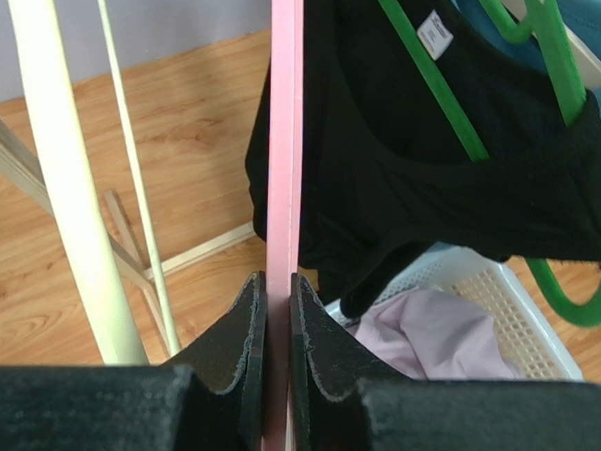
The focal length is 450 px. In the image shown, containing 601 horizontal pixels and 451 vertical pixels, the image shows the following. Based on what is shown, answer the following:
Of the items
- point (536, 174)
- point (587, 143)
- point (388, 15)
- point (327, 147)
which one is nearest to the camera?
point (587, 143)

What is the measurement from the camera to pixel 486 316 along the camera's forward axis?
51.9cm

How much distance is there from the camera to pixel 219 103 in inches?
27.11

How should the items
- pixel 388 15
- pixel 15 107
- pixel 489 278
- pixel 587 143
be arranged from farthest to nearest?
pixel 15 107
pixel 489 278
pixel 388 15
pixel 587 143

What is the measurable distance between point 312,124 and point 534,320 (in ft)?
1.14

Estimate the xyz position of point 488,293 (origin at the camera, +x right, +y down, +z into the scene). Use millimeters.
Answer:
(236, 86, 575)

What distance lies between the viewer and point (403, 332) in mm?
543

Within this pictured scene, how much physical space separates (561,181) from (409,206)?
15.2 centimetres

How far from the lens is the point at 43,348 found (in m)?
0.55

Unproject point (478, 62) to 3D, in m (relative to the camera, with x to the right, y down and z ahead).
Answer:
(0.100, -0.092, 0.256)

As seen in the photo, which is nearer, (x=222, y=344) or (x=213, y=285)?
(x=222, y=344)

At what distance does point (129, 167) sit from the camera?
63.7 centimetres

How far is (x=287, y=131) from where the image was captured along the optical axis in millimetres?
116

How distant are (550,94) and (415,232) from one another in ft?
0.56

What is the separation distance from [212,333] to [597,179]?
0.21 meters

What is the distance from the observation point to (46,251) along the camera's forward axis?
1.920 ft

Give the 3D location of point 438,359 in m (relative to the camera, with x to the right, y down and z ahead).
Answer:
(0.146, 0.142, 0.484)

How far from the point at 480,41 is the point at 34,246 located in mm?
580

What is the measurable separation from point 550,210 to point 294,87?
0.20 metres

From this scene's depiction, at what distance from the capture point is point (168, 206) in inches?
24.70

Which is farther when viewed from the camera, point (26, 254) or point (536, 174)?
point (26, 254)

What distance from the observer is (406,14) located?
0.28 m

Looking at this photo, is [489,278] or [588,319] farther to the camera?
[489,278]
